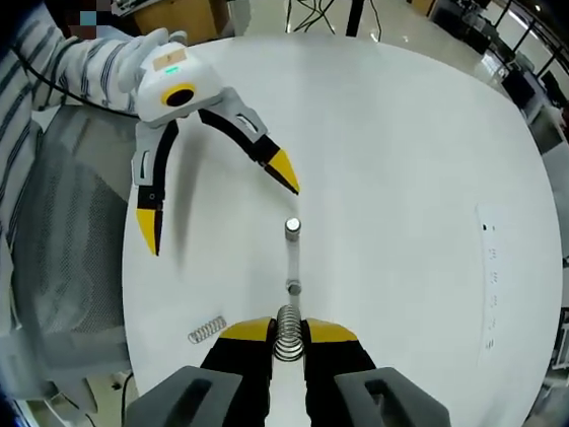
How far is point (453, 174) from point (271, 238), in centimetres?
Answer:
31.7 cm
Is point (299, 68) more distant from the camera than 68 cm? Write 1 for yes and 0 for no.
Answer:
0
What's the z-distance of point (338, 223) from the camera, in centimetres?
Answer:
25.5 cm
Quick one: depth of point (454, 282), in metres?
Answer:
0.229 m
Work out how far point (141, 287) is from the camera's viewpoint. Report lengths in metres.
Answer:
0.233 m
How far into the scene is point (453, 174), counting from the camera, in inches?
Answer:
10.9 in
